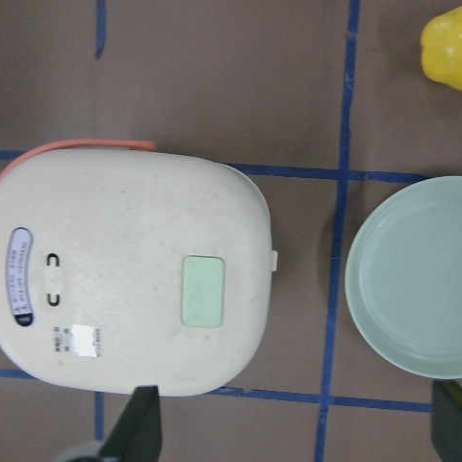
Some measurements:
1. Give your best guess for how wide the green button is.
2.4 cm
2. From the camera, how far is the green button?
27.4 cm
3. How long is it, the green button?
4.4 cm
